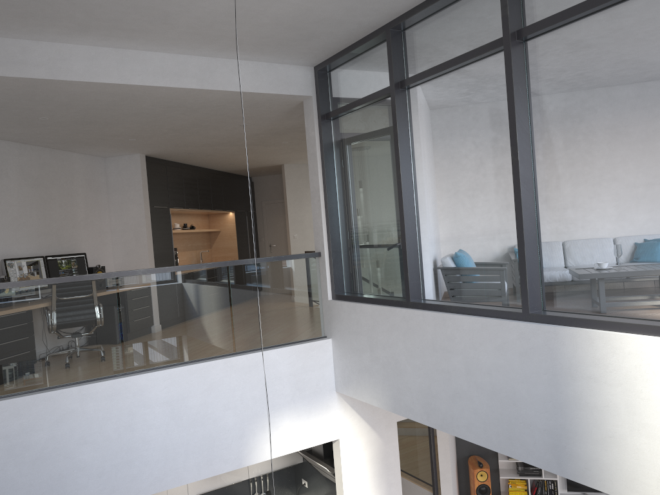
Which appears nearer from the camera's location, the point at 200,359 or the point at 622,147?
the point at 622,147

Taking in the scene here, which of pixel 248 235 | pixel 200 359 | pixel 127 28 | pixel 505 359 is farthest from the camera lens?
pixel 248 235

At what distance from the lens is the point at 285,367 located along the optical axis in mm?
5635

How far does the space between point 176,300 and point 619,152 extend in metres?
3.75

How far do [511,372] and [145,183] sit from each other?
6.50 metres

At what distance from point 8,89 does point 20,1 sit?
1198 mm

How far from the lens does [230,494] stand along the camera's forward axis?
7828mm

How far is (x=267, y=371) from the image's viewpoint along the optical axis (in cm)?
553

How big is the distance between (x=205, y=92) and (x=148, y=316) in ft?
7.02

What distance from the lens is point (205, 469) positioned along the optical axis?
17.1 ft

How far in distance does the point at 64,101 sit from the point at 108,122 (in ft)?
3.26

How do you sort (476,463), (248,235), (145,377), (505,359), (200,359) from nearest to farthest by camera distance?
(505,359) → (145,377) → (200,359) → (476,463) → (248,235)

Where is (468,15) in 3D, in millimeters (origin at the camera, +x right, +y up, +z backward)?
(1013, 1689, -4167)

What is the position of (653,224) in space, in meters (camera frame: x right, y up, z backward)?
(1.78, 0.13, -3.13)

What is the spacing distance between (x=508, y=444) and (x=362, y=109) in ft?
10.4

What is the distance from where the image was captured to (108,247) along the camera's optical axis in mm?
8640

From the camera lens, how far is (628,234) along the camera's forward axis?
10.7ft

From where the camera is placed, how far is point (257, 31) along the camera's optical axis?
4747 millimetres

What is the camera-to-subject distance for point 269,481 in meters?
8.13

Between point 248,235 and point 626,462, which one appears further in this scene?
point 248,235

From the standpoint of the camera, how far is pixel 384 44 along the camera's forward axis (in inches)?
198

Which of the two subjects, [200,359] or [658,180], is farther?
[200,359]

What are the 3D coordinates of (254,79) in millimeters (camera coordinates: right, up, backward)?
(-732, 1622, -5521)
